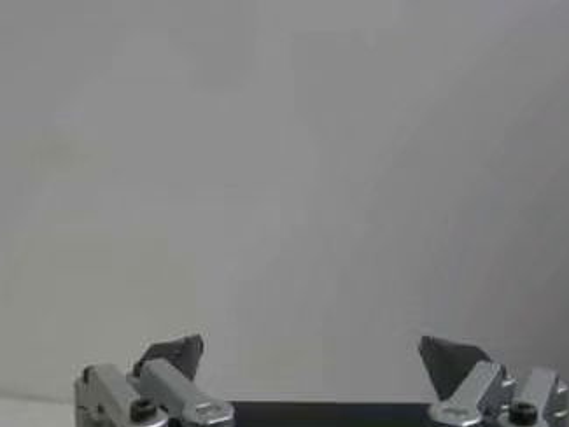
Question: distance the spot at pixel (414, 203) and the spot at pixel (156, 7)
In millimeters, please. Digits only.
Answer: 335

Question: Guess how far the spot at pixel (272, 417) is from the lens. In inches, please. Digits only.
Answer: 6.3

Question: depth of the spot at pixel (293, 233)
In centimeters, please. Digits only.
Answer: 59.9

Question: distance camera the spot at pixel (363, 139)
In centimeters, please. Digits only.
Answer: 59.4

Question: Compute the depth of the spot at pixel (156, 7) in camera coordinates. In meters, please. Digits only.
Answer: 0.592

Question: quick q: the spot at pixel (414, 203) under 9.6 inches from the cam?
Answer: nope

